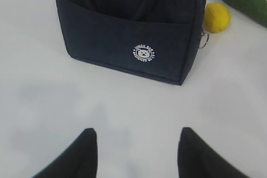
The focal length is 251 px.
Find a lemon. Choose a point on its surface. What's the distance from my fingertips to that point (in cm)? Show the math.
Where the fingertips would meet: pixel (137, 145), depth ≈ 12.0 cm
Lemon: pixel (217, 17), depth ≈ 48.4 cm
Forward = object depth − fingertip depth = 48.4 − 12.0 = 36.4 cm
Right of the fingertips ≈ 15.9 cm
Down from the fingertips ≈ -15.0 cm
Distance = √(forward² + right² + down²) = √(36.4² + 15.9² + (-15.0)²) = 42.5 cm
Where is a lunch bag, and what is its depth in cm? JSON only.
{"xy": [127, 15], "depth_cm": 35.2}
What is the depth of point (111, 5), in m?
0.351
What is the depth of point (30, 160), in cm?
35.8
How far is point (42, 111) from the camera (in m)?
0.405
